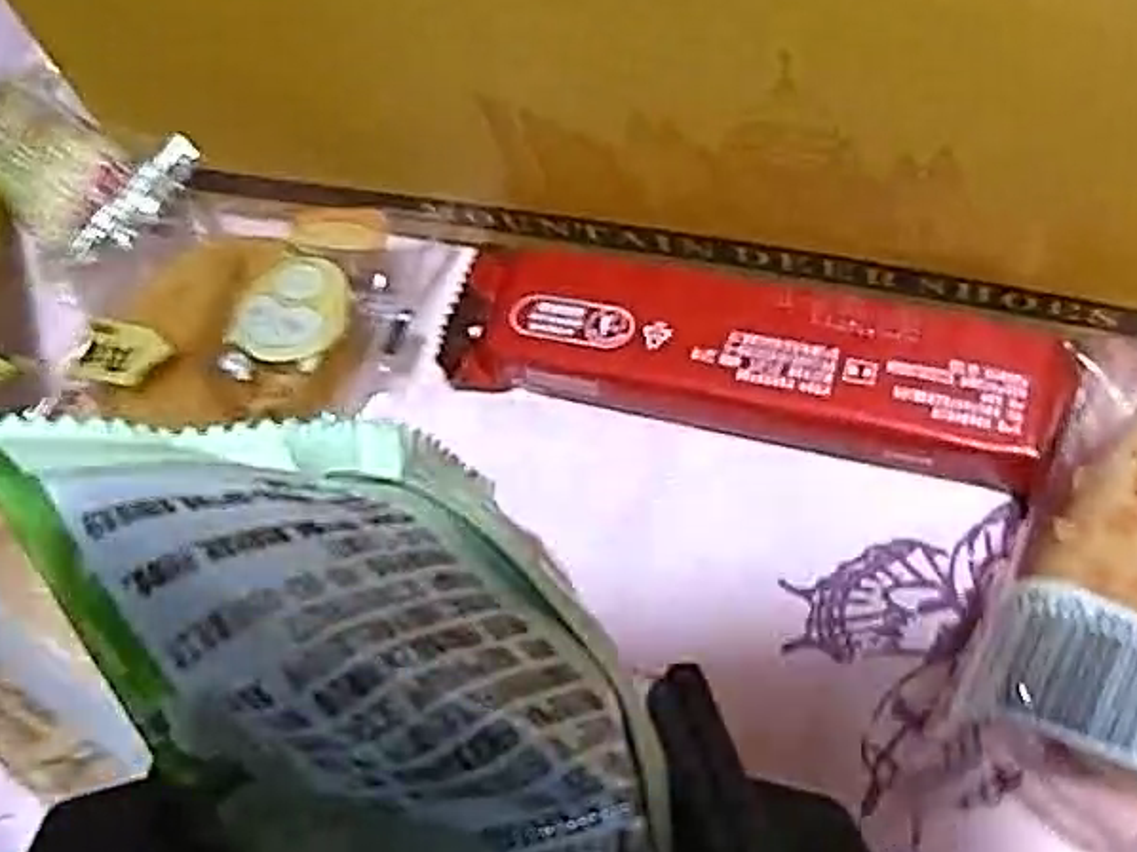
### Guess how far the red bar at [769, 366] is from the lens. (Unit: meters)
0.204 meters

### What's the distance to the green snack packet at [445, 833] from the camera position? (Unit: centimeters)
9.7 centimeters

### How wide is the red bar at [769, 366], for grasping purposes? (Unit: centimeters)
2.9 centimeters

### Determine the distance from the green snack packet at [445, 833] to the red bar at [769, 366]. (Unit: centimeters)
13.0 centimeters

